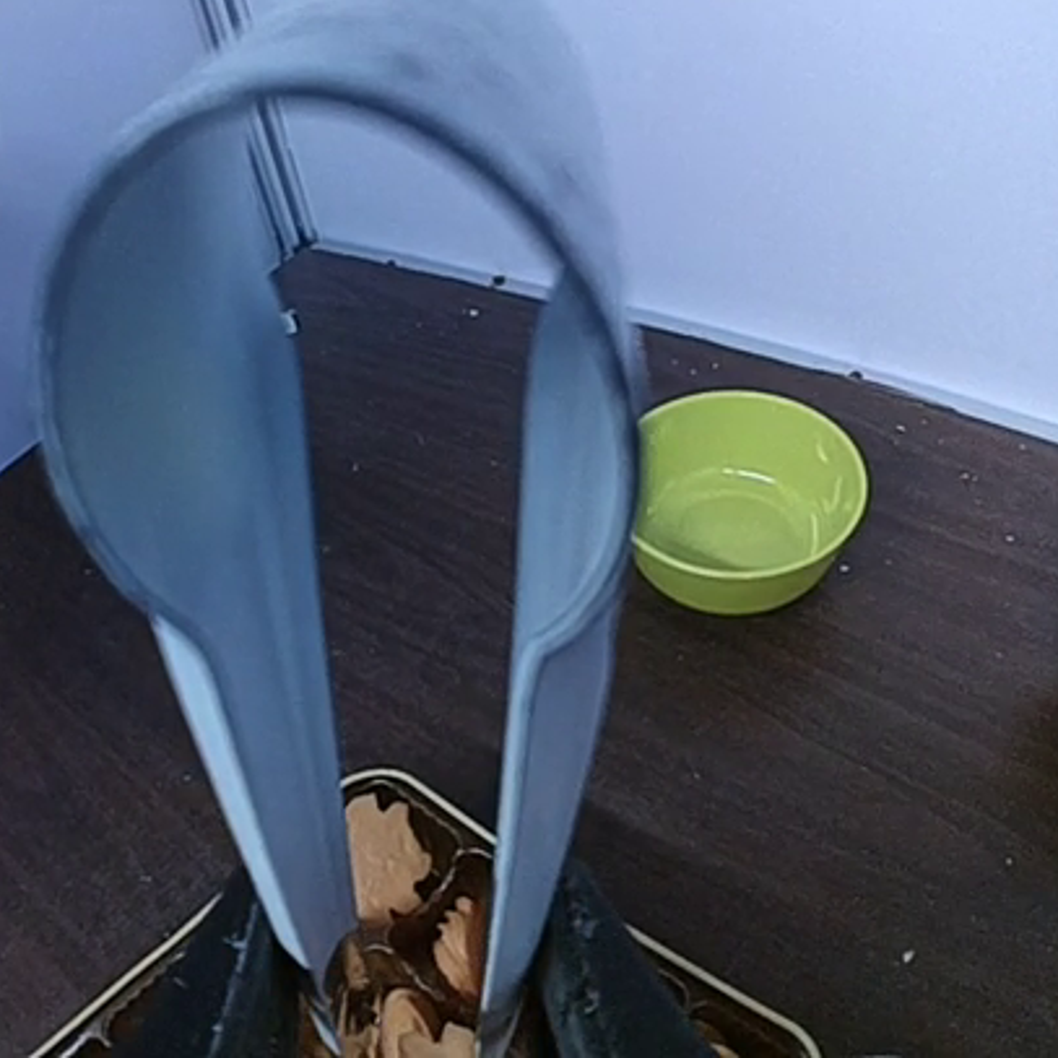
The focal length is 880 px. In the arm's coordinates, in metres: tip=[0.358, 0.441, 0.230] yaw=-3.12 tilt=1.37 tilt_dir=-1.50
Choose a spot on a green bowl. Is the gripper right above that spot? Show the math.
Green bowl: pixel (755, 484)
Where the gripper would land: below the picture
Error right in the picture ≈ 0.125 m
Error up in the picture ≈ 0.259 m
Picture right, in the arm's axes = (cos(yaw), sin(yaw)) = (cos(-3.12), sin(-3.12)) = (-1.000, -0.022)
Picture up, in the arm's axes = (-sin(yaw), cos(yaw)) = (0.022, -1.000)
Move = error right × picture right + error up × picture up = 0.125 × (-1.000, -0.022) + 0.259 × (0.022, -1.000) = (-0.119, -0.262) m
New position = tip + move = (0.358, 0.441) + (-0.119, -0.262) = (0.239, 0.179) m
Distance to move = √((-0.119)² + (-0.262)²) = 0.288 m
Lined up (within 0.02 m)? 0.288 ≥ 0.02, so no
